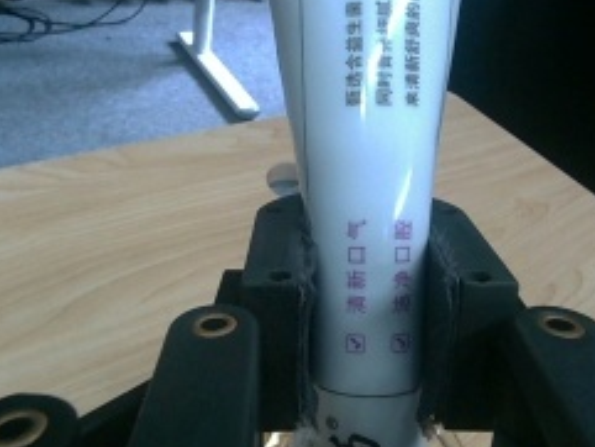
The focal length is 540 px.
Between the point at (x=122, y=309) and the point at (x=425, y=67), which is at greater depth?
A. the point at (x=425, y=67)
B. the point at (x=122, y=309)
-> B
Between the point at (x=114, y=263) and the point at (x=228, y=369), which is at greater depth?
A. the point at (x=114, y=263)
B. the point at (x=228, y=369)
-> A
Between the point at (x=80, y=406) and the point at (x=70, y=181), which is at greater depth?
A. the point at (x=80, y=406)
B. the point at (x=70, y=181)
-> B
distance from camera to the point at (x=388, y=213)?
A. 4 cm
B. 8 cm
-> B
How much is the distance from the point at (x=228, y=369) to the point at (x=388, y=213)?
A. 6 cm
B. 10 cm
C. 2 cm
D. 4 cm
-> D
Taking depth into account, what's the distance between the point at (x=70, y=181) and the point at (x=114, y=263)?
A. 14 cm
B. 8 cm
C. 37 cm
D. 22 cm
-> B
